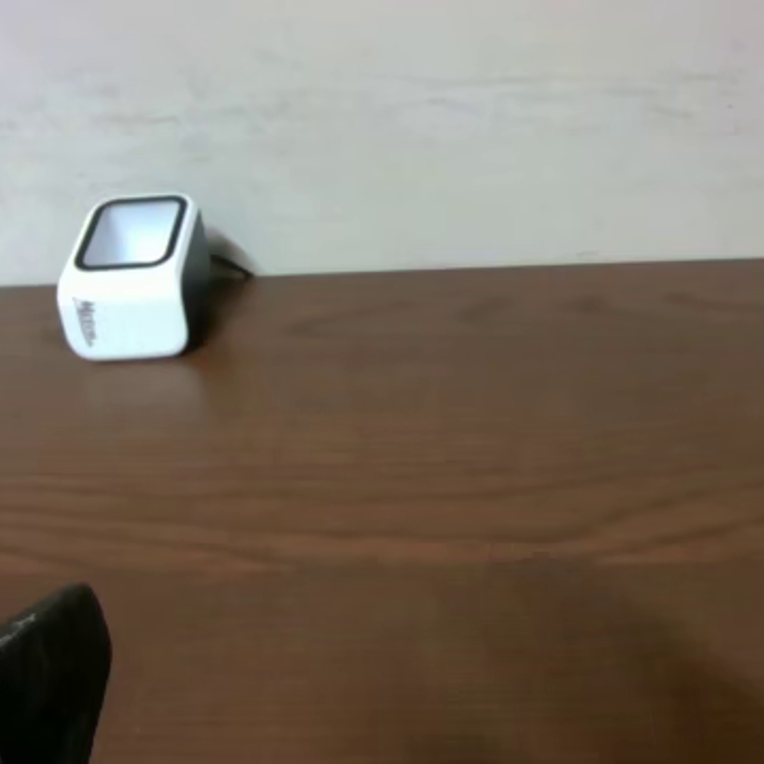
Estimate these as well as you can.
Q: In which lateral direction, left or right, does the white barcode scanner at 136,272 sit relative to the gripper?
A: Left.
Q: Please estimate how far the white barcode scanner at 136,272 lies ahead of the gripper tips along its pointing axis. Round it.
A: 39 cm.
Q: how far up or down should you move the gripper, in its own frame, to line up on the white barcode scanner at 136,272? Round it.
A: Down 6 cm.
